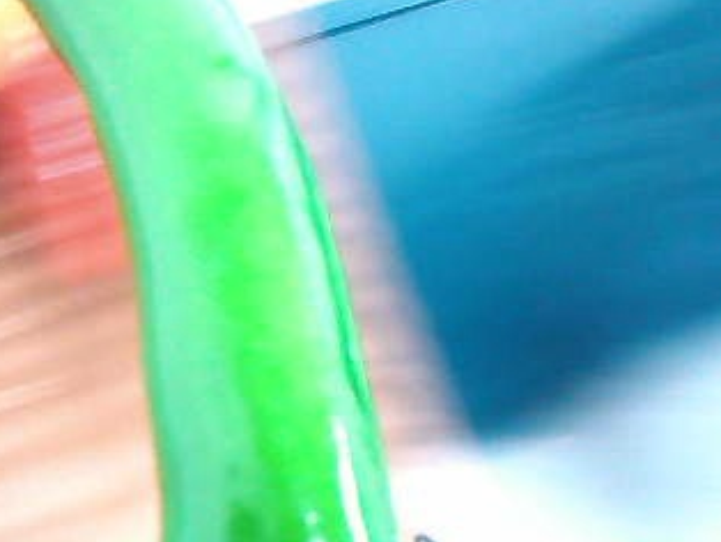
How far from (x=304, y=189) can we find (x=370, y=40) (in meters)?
0.276

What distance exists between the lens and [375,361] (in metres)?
0.348

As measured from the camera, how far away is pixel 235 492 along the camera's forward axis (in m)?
0.105

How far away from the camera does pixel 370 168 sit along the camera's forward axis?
1.208 feet

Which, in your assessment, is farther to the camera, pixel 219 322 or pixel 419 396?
pixel 419 396

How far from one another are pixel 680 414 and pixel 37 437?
0.222m

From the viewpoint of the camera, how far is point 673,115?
409 millimetres

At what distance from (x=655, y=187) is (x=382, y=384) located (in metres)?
0.133

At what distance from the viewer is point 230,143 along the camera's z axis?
0.376 feet

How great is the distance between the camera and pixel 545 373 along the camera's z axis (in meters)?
0.363

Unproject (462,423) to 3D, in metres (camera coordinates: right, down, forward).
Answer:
(0.034, 0.051, 0.350)

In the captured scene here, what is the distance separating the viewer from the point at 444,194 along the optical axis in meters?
0.373

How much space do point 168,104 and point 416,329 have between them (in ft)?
0.806

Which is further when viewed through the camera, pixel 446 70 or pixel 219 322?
pixel 446 70

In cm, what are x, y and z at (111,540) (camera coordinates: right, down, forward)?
(-7.4, 8.0, 30.0)

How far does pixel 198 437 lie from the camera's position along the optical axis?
0.107 m

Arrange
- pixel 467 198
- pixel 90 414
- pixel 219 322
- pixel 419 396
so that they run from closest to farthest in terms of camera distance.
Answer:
pixel 219 322, pixel 90 414, pixel 419 396, pixel 467 198

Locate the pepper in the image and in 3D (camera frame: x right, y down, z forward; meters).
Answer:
(235, 315), at (-0.013, 0.005, 0.109)
